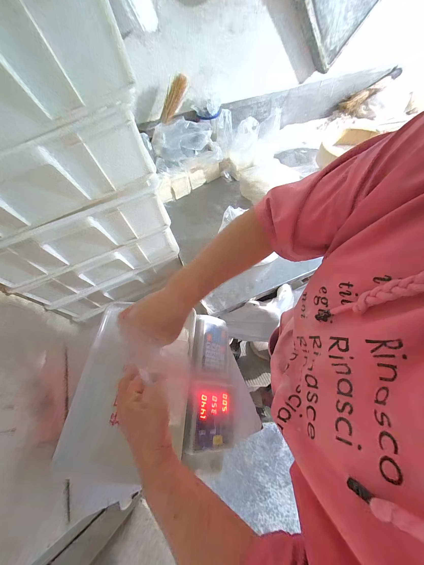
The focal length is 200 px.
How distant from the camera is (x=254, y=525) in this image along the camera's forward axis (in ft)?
2.95

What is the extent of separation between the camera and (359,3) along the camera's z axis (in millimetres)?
854

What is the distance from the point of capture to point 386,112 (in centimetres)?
115.9

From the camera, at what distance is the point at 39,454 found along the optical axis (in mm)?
406

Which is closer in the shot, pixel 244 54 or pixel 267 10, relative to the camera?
pixel 267 10

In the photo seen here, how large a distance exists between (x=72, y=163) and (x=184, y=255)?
1.351ft

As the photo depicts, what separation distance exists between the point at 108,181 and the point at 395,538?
1.719ft

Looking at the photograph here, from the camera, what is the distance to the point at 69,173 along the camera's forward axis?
1.108 ft

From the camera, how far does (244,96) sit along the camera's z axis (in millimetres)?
1277

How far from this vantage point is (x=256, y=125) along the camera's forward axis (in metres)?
0.82

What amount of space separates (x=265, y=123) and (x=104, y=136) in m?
0.80

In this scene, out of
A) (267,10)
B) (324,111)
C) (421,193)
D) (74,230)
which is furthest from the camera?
(324,111)

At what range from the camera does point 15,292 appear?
487 mm

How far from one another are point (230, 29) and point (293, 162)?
0.55m

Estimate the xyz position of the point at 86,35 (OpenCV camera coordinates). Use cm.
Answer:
(-14.7, -28.9, 23.5)

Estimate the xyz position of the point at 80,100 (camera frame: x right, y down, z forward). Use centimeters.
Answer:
(-18.2, -25.3, 27.9)

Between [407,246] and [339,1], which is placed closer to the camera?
[407,246]

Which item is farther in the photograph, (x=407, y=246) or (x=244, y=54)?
(x=244, y=54)

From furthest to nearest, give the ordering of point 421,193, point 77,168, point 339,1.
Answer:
point 339,1 > point 77,168 > point 421,193

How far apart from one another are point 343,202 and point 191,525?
14.65 inches

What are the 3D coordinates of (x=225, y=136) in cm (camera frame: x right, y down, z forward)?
(5.6, -60.5, 83.6)

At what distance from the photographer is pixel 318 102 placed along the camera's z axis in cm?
110.7
